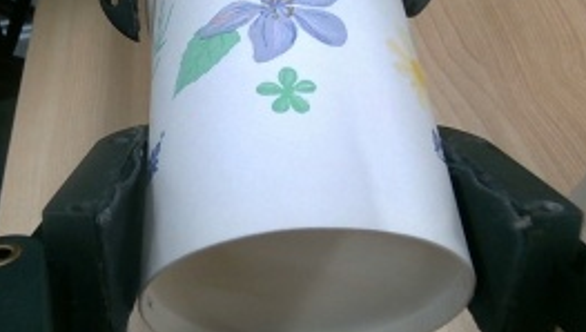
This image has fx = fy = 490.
Which object, the cup near (290, 125) or point (12, 170), has more distance to the camera?
Answer: Point (12, 170).
Quick check: how far is the cup near (290, 125) from point (471, 34)?
Answer: 233mm.
I need to know which is nearer the camera, point (471, 34) or point (235, 275).
Answer: Point (235, 275).
